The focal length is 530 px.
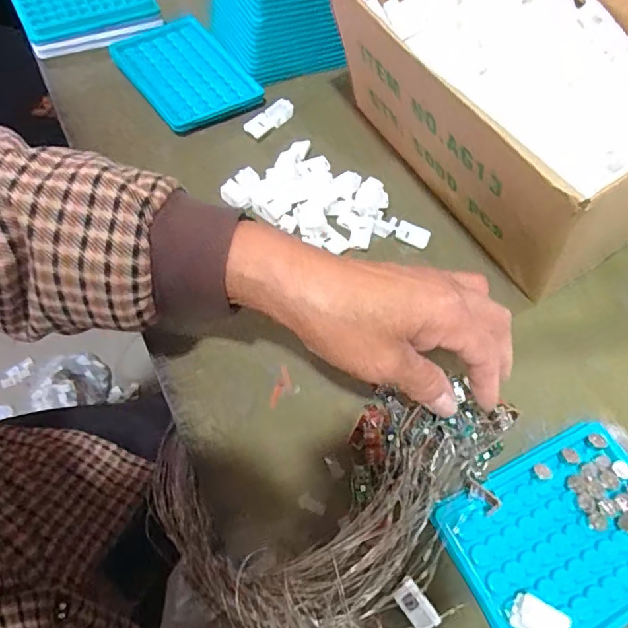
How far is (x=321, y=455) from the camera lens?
0.341m

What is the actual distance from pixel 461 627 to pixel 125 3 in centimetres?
61.0

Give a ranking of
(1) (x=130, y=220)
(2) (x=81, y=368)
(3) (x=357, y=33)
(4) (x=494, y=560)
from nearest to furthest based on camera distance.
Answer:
(1) (x=130, y=220), (4) (x=494, y=560), (3) (x=357, y=33), (2) (x=81, y=368)

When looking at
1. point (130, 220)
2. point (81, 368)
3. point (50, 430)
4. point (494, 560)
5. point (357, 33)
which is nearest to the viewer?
point (130, 220)

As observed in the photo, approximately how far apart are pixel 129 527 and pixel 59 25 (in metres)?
0.481

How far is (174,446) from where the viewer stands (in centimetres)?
39.2

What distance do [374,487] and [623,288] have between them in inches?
10.86

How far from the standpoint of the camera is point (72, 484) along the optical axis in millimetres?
449

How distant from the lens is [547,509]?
0.321 m

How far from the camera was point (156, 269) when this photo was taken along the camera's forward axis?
0.265 m

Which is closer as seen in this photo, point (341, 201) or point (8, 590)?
point (8, 590)

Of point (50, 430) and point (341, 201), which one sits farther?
point (50, 430)

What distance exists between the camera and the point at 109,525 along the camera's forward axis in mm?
444

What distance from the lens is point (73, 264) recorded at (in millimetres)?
254

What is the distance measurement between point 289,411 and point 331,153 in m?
0.254

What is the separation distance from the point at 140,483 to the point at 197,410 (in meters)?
0.171

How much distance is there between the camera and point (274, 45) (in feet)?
1.678

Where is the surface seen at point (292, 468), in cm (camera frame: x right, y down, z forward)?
(-1.4, 9.7, 33.3)

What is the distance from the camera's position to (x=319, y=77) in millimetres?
540

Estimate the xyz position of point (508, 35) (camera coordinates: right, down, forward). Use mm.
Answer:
(160, -228, 430)

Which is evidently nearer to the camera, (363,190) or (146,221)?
(146,221)

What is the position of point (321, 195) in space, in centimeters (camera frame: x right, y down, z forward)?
(0.6, -9.7, 43.3)

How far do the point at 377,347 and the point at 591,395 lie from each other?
20.7 centimetres
